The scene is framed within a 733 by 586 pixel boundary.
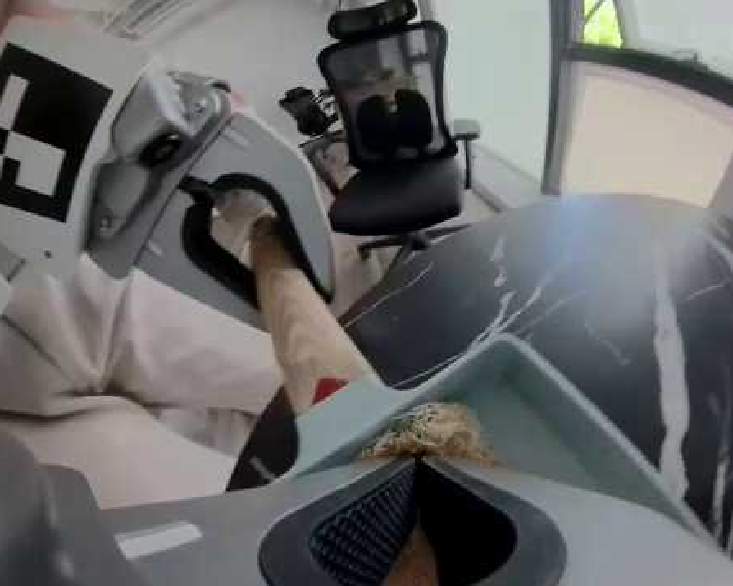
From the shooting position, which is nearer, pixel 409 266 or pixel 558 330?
pixel 558 330

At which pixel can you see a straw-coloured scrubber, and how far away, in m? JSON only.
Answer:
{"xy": [425, 430], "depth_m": 0.105}

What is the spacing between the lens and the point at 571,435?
0.07 meters

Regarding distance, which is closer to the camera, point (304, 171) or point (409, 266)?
point (304, 171)

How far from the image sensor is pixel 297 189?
0.419 feet

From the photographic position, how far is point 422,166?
3.377 feet

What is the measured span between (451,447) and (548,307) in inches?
4.19

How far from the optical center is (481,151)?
6.202 ft

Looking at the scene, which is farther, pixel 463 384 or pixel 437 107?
pixel 437 107

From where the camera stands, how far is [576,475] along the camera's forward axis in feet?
0.21

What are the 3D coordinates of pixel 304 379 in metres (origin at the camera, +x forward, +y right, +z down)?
(0.108, -0.029, 0.038)

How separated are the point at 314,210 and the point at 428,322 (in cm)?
9.6

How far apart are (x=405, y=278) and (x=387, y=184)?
91.8 cm

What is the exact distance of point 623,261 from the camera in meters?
0.13

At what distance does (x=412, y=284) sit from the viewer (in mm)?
186

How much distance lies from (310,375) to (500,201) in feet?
5.27

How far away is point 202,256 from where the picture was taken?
0.13 metres

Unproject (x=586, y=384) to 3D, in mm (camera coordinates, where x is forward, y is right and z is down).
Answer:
(92, 114, 45)
